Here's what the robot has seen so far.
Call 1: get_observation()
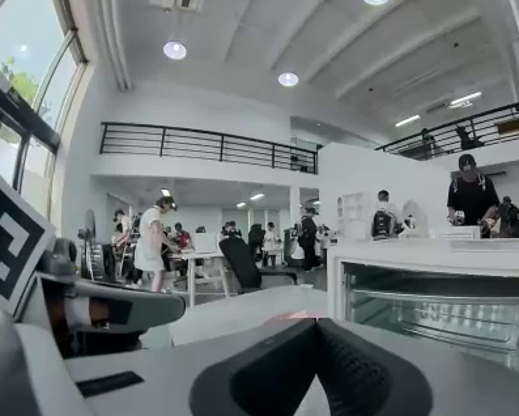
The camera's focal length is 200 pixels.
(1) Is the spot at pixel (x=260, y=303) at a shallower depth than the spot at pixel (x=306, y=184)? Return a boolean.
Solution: True
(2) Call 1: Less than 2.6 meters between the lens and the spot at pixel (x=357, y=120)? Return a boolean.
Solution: False
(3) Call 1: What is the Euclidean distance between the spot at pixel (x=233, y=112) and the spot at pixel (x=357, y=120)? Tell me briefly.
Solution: About 4.20 meters, straight-line.
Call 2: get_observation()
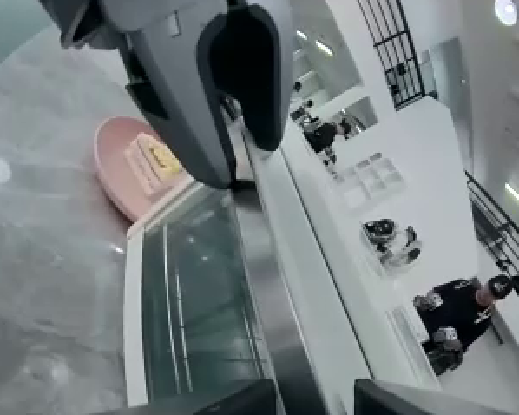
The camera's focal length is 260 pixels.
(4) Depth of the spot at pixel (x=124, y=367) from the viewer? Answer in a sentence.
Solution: It's 0.24 meters away.
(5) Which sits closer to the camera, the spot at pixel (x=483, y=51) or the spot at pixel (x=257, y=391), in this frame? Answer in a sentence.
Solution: It's the spot at pixel (x=257, y=391).
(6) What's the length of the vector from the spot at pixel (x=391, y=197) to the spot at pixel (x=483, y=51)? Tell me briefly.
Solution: About 3.98 meters apart.
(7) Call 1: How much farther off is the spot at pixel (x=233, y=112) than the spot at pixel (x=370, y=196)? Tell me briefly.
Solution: About 1.46 meters further away.
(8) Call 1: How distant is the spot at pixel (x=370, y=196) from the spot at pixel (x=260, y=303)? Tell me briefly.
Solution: About 4.22 meters, straight-line.
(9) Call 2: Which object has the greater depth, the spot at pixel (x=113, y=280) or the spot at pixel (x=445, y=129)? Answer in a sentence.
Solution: It would be the spot at pixel (x=445, y=129).
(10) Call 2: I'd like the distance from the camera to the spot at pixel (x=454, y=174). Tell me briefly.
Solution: Approximately 3.69 meters.
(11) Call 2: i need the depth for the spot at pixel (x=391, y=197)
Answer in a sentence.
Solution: The depth is 4.08 meters.
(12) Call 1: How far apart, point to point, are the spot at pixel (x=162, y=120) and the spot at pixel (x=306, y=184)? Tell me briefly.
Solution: Somewhere around 4.36 meters.
